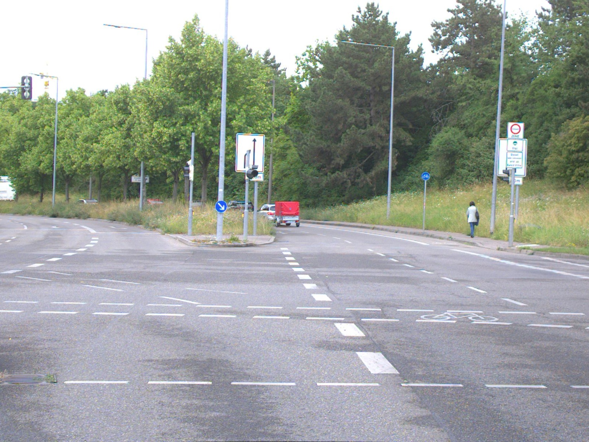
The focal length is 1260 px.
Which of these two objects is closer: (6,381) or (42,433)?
(42,433)

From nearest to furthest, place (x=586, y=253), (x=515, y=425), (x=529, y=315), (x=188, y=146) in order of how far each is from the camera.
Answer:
(x=515, y=425), (x=529, y=315), (x=586, y=253), (x=188, y=146)

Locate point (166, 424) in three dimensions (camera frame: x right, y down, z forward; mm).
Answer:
(-865, 1369, 8521)

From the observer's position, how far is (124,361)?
38.0 ft

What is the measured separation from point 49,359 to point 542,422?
4890 mm

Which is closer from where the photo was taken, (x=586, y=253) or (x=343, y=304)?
(x=343, y=304)

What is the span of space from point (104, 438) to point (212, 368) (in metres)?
3.17

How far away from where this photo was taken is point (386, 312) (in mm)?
17417

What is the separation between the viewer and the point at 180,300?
18.8 meters

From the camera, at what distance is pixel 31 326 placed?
47.6 feet

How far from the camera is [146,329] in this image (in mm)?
14468

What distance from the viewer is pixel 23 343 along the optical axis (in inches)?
505

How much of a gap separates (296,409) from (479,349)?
14.0ft

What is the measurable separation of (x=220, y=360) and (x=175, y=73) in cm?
5301

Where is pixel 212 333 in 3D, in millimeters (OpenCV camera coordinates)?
(-921, 1260, 14168)

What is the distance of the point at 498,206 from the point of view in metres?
69.9

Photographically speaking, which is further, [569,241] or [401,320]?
[569,241]

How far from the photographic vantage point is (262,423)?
8607mm

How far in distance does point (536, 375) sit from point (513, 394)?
1296 millimetres

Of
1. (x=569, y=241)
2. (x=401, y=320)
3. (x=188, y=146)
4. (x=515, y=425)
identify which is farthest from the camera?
(x=188, y=146)

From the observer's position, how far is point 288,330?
14.7 metres

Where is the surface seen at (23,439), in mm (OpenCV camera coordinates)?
(-1711, 1370, 7955)

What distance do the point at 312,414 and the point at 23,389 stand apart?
8.00 feet
